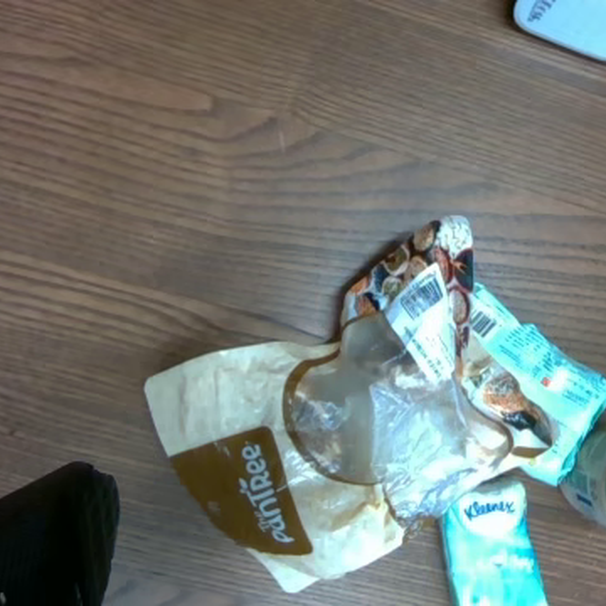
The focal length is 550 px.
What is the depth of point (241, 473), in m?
0.277
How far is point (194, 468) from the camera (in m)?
0.283
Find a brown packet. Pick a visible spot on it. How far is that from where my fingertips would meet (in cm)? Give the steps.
Where the fingertips would meet: pixel (366, 498), depth ~ 9.5 cm
Brown packet: pixel (329, 440), depth ~ 27.8 cm
Forward = object depth - fingertip depth = 27.8 - 9.5 = 18.3 cm
Right of the fingertips ~ -2.1 cm
Down from the fingertips ~ 3.5 cm
Distance = sqrt(forward**2 + right**2 + down**2) = sqrt(18.3**2 + (-2.1)**2 + 3.5**2) = 18.7 cm
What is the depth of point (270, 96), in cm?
33.8
